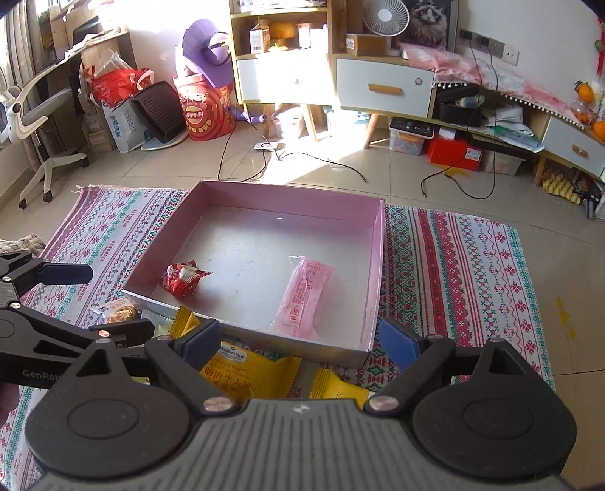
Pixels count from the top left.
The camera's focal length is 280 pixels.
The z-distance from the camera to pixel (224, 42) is 88 cm.
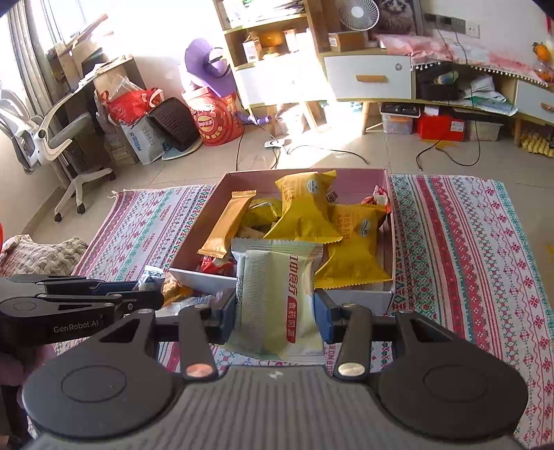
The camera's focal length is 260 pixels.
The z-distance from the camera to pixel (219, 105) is 120 cm.
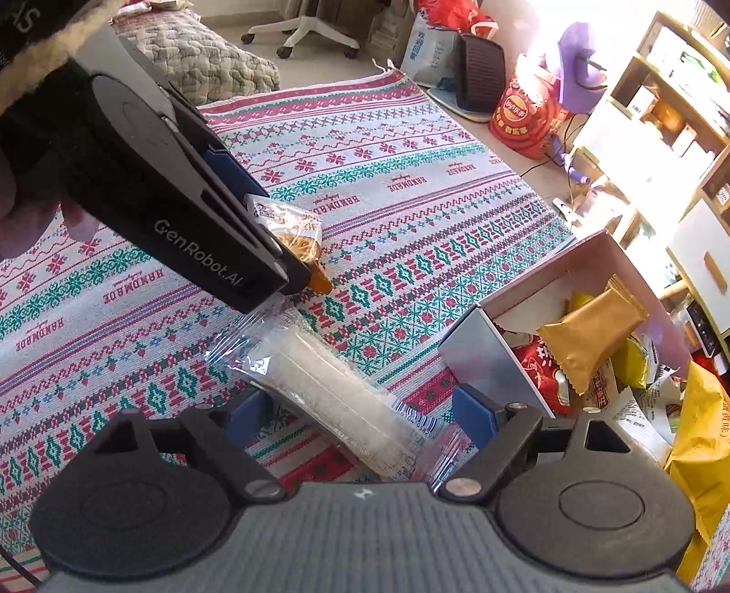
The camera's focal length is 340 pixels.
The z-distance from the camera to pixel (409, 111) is 33 cm.
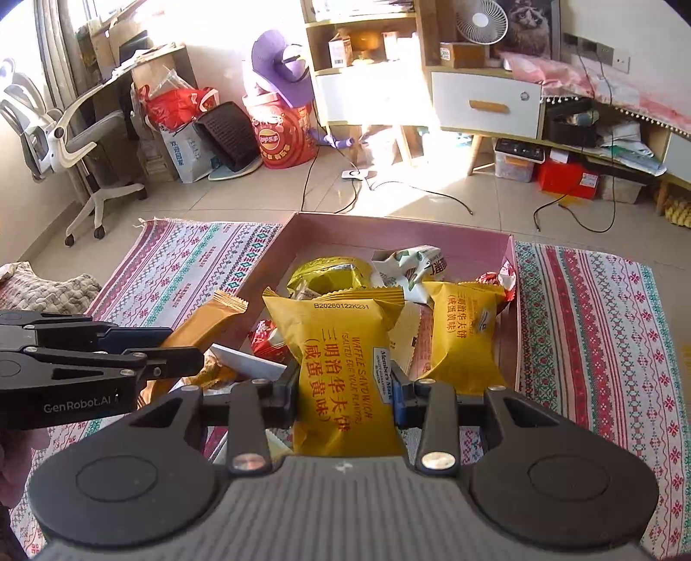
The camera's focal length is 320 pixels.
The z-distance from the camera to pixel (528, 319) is 28 cm.
